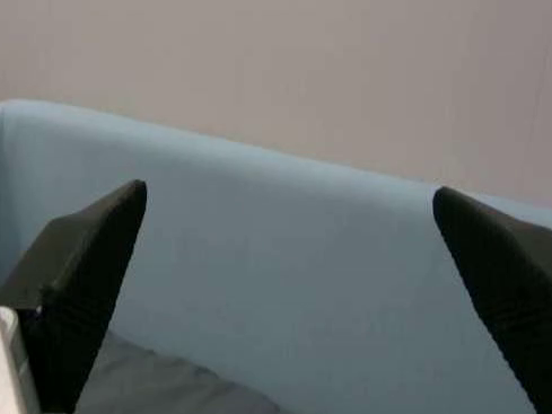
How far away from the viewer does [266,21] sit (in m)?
0.751

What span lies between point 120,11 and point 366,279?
0.712 metres

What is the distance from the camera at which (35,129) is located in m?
0.835

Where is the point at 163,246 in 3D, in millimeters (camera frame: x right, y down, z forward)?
(-244, 64, 782)

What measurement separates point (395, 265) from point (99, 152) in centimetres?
64.1

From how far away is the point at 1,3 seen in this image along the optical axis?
926mm

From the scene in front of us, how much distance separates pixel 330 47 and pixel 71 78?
654 millimetres

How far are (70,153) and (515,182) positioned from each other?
917 millimetres

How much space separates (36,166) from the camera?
84.6cm

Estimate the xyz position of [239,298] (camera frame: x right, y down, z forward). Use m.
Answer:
(-0.075, 0.140, 0.751)

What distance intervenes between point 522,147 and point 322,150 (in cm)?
35.5

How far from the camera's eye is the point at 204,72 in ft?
2.635

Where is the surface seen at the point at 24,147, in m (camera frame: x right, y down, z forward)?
(-0.608, -0.108, 0.849)

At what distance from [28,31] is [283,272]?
2.700 feet

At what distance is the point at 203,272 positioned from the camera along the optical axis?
2.509ft

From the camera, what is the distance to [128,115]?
87.2cm

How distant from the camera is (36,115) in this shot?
0.837m

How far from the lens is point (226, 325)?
0.766 metres
